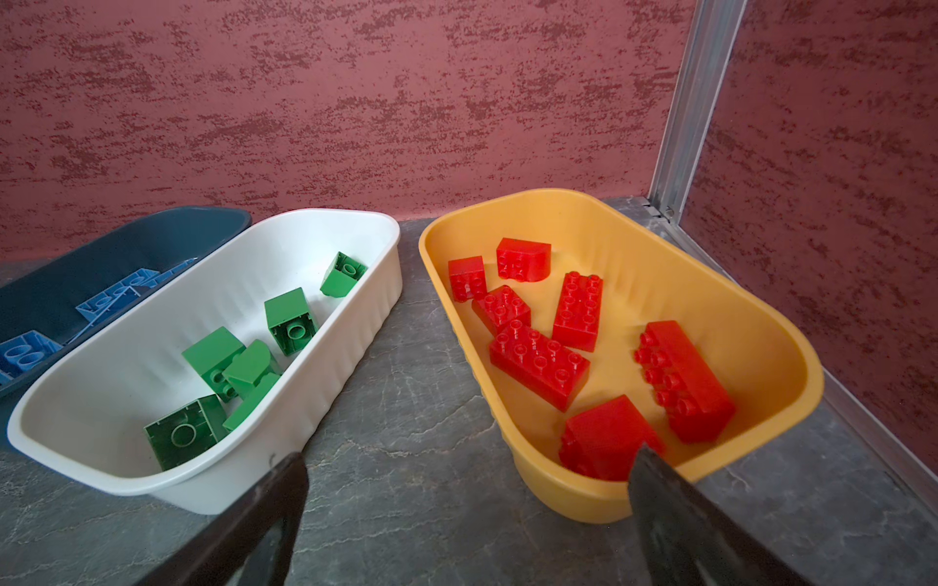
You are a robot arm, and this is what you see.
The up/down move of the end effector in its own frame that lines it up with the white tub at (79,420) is 0.076 meters down.
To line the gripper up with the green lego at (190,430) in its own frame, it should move 0.173 meters left and 0.086 meters down.
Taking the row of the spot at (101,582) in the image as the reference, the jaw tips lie above it.
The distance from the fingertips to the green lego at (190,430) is 0.213 meters.
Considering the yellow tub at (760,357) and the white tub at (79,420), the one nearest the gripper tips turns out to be the yellow tub.
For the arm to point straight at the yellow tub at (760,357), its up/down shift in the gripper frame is 0.029 meters down.
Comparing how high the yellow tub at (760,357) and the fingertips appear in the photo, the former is higher.
